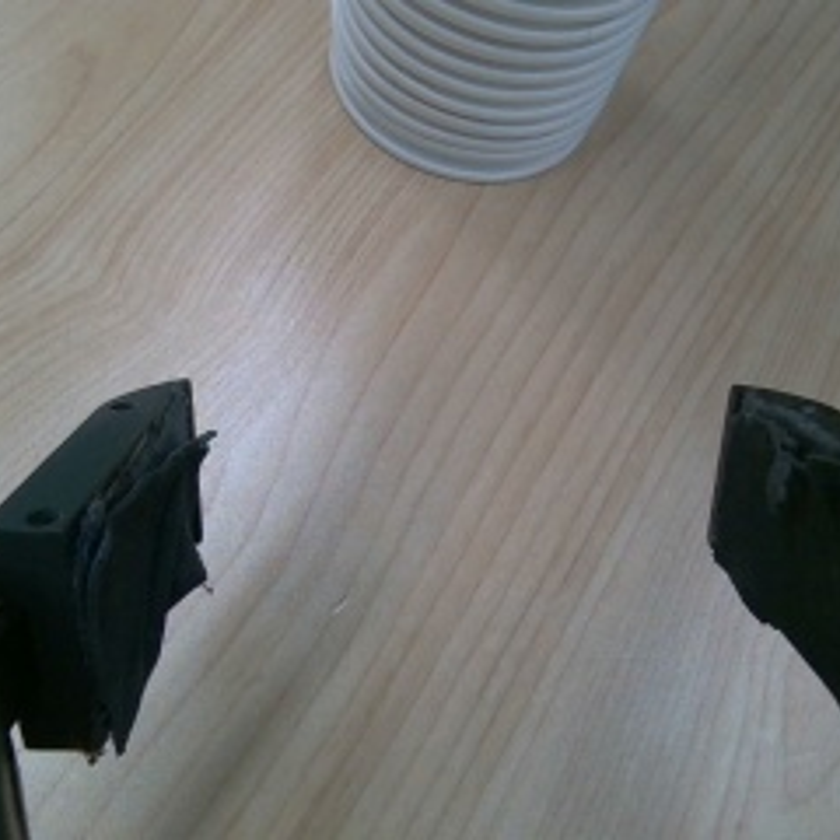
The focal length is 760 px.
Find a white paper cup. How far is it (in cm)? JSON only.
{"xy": [477, 78], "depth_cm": 16.1}
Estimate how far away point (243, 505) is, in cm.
15.3
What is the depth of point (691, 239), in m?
0.194
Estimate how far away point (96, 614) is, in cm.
7.0
